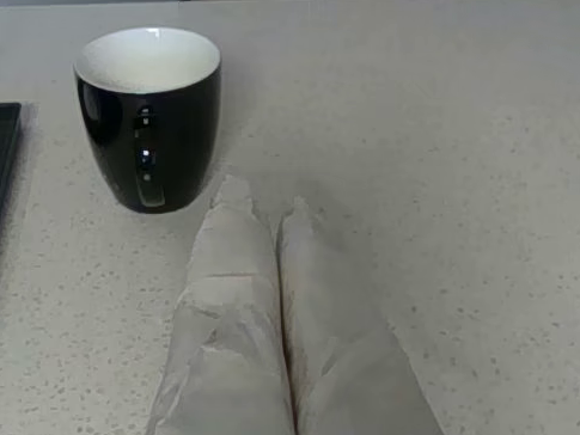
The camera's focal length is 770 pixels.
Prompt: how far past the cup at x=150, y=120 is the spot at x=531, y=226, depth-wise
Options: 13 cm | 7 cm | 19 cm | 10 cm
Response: 7 cm

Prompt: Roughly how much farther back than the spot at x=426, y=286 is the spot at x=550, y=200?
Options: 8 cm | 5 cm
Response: 8 cm

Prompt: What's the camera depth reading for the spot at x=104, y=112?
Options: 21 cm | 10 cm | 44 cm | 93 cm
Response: 44 cm

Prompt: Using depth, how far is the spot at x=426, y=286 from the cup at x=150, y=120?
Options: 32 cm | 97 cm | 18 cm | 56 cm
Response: 18 cm

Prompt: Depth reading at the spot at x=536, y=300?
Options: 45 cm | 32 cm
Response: 45 cm

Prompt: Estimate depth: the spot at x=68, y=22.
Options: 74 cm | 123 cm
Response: 74 cm

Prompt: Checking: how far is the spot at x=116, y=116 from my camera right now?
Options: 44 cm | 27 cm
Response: 44 cm

